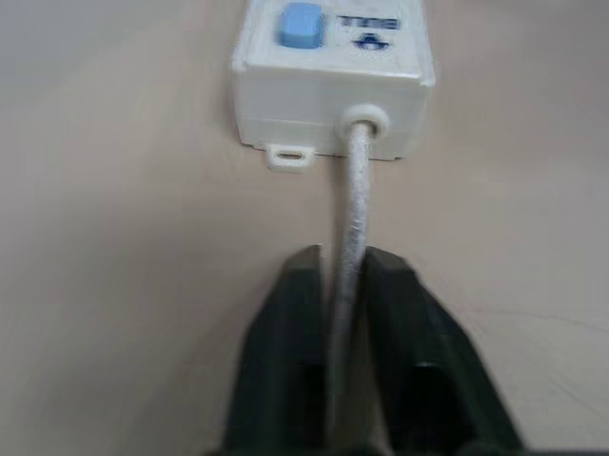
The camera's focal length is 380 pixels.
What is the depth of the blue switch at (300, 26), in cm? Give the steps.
Real size ≈ 1.3 cm
Edges: (277, 26), (323, 26)
Size in the image = 323 − 277 = 46 px
Distance from the camera = focal length × real size / size in the image = 380 × 1.3 / 46 = 10.7 cm
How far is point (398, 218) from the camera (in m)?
0.118
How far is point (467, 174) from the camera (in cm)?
12.9
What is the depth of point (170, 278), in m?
0.105
